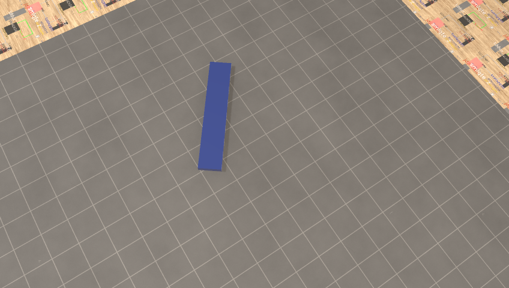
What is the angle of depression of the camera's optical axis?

Around 69 degrees.

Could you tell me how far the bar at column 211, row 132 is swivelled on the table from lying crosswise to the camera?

Around 87 degrees.

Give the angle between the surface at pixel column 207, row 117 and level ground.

Around 0 degrees.

